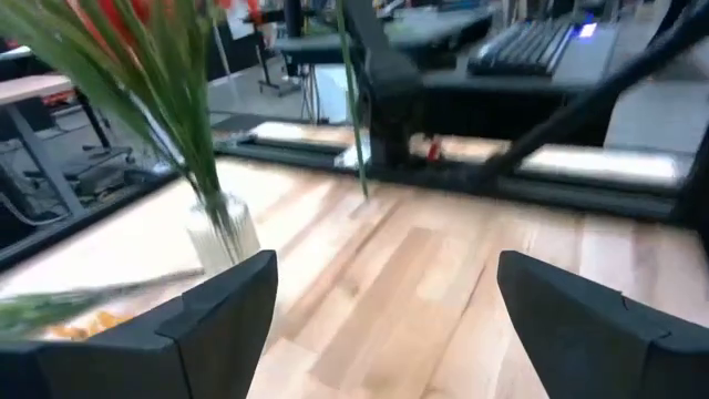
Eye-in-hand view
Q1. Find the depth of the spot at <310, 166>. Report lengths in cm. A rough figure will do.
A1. About 60 cm

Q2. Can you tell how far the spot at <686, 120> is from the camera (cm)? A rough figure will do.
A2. About 241 cm

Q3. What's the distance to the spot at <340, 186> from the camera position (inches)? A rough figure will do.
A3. About 21 in

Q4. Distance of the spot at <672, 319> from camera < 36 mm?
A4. Nope

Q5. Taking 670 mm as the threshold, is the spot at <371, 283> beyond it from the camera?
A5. Nope

